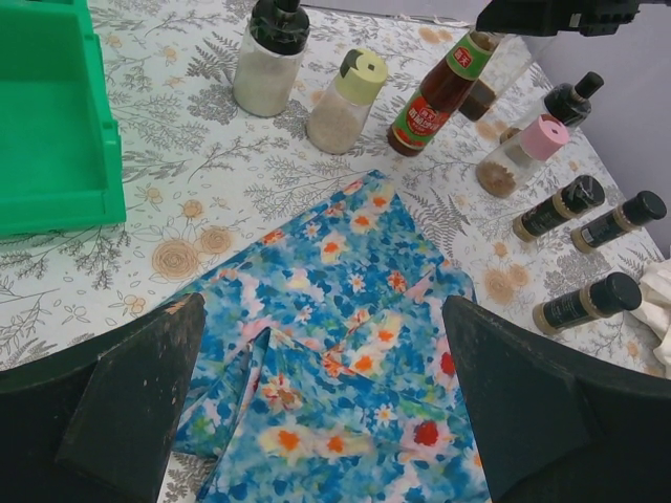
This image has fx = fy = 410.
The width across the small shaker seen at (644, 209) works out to 1.4 in.
